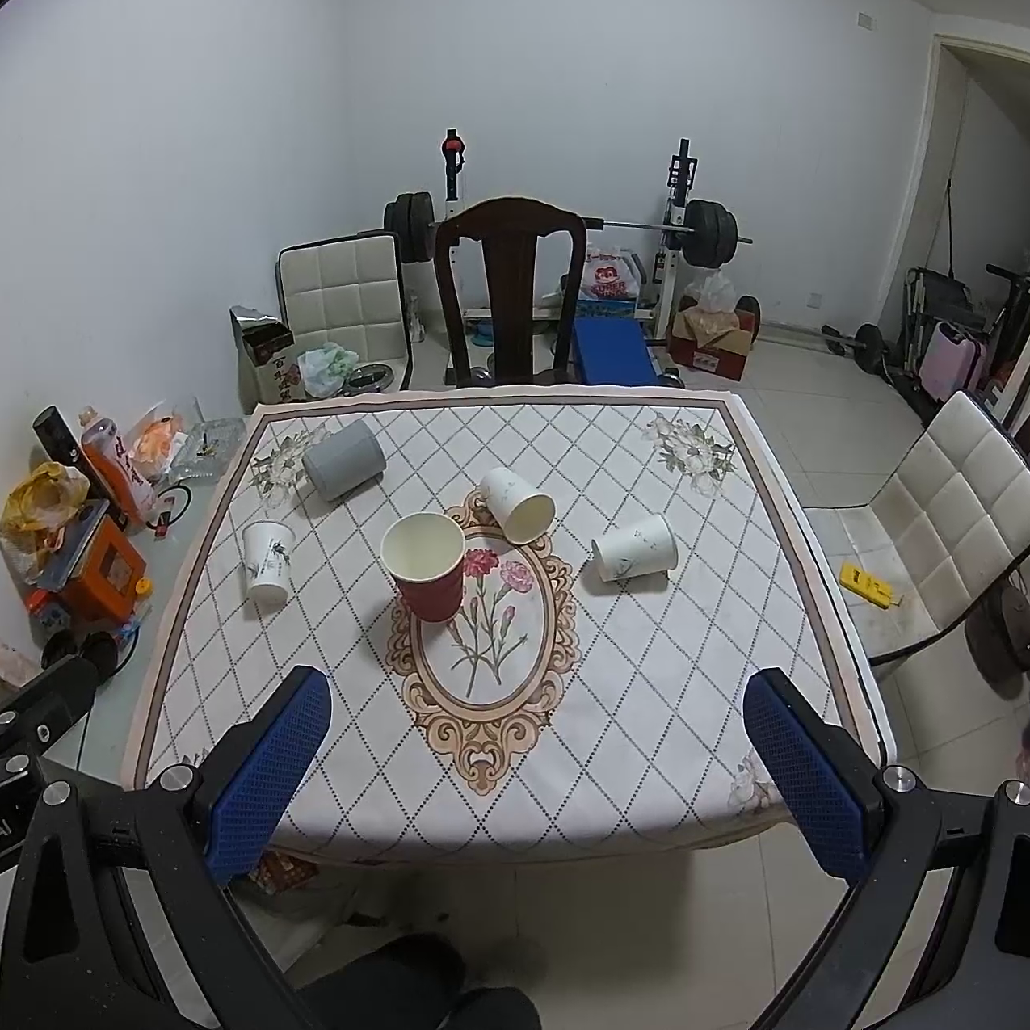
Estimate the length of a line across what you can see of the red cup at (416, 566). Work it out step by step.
Real size ~ 8.4 cm
Edge pixels: (381, 563), (463, 570)
Apparent size = sqrt((463 - 381)**2 + (570 - 563)**2) = 82 px
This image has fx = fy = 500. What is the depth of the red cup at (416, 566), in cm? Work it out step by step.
Depth = focal length * real size / apparent size = 500 * 8.4 / 82 = 51.2 cm
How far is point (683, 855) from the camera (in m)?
0.929
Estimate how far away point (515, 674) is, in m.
0.517
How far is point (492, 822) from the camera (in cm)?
41.3
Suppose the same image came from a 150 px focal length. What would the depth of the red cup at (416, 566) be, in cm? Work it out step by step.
Depth = focal length * real size / apparent size = 150 * 8.4 / 82 = 15.4 cm
